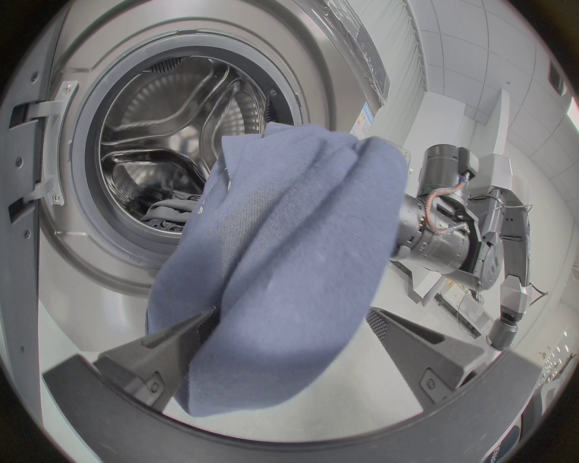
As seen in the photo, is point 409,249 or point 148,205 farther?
point 148,205

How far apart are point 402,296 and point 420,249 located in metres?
1.76

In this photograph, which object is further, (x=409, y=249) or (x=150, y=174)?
(x=150, y=174)

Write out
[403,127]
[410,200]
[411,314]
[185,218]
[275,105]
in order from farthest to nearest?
[403,127], [411,314], [185,218], [275,105], [410,200]

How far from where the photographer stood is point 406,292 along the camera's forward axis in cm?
147.7

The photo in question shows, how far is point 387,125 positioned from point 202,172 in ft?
6.22

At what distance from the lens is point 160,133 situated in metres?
0.28

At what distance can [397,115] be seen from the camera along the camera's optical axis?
135.9cm

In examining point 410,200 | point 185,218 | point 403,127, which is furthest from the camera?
point 403,127

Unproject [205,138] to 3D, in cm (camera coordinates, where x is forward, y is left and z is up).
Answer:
(35.8, 22.5, 25.3)

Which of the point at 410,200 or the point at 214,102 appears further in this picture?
the point at 214,102

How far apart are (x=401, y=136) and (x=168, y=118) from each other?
2629 mm

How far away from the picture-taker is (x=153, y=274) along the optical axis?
0.19m

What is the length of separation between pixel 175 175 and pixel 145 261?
0.32 m

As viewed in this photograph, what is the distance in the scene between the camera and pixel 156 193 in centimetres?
38.2

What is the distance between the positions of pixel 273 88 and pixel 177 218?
0.966 feet

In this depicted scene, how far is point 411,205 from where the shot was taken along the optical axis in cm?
10.5

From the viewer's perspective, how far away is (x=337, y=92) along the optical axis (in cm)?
20.1

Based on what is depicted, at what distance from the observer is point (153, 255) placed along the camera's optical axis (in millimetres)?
187

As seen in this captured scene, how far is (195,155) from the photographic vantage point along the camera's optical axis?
14.69 inches

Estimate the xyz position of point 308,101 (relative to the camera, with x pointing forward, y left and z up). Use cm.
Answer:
(19.5, -3.0, 19.8)

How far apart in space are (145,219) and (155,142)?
0.651 ft

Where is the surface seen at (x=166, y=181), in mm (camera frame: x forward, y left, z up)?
(385, 366, 149)
